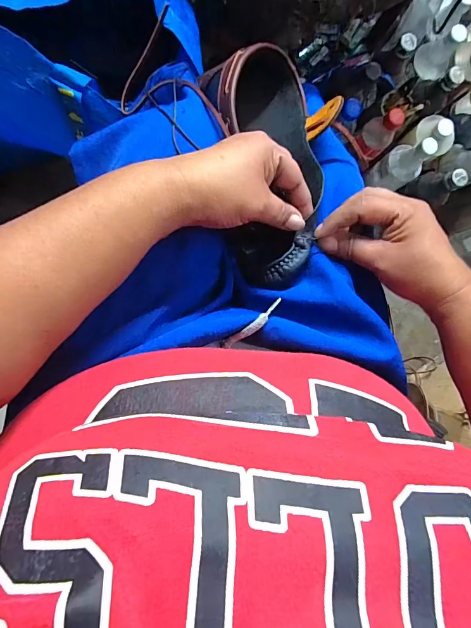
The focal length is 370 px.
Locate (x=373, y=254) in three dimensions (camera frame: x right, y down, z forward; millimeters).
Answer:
(113, -48, 303)

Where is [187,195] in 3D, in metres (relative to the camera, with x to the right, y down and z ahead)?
(-0.031, -0.077, 0.240)

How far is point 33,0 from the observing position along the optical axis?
18.30 inches

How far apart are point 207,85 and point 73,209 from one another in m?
0.246

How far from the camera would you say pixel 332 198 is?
33.8 centimetres

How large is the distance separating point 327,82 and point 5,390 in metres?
0.751

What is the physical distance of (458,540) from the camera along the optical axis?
0.138 metres

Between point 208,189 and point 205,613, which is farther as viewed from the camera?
point 208,189

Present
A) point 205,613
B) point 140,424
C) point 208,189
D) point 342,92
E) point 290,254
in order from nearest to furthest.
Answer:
point 205,613 < point 140,424 < point 208,189 < point 290,254 < point 342,92

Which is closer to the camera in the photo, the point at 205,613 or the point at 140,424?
the point at 205,613

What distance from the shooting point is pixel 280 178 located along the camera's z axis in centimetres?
28.4

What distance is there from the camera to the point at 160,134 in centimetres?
33.1

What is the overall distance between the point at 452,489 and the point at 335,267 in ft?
0.662

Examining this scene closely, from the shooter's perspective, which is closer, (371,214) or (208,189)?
(208,189)

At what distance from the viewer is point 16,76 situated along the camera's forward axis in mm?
420

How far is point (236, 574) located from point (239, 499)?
0.023 m

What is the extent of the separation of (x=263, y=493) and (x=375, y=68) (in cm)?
72.8

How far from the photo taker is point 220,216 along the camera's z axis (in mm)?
259

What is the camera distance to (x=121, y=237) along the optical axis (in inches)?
8.76

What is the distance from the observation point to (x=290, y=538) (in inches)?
5.09

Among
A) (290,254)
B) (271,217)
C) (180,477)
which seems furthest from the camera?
(290,254)

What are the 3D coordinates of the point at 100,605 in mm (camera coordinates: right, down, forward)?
(-37, 80, 101)

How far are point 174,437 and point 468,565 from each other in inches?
4.61
